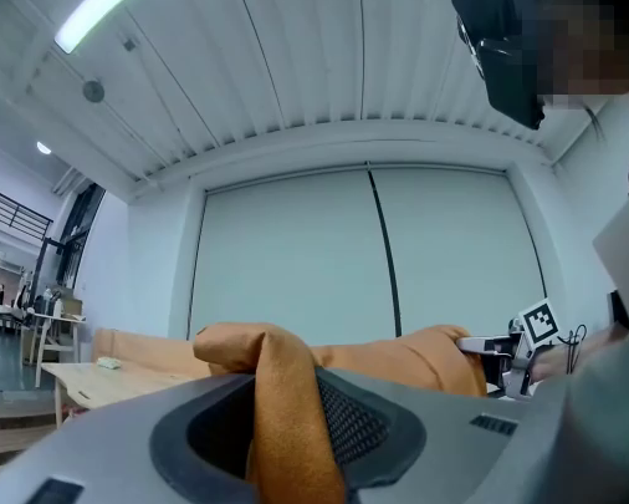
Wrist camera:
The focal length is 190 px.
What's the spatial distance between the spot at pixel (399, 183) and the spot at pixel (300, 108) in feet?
Approximately 3.7 feet
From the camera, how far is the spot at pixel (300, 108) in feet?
Approximately 5.0 feet
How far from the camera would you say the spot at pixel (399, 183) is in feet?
Approximately 5.6 feet
